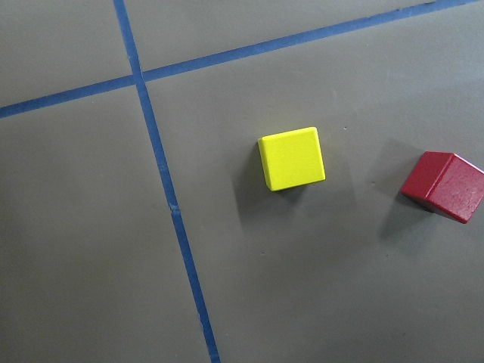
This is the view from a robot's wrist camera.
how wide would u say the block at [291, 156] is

Approx. 53mm.

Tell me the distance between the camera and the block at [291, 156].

Approx. 309mm.

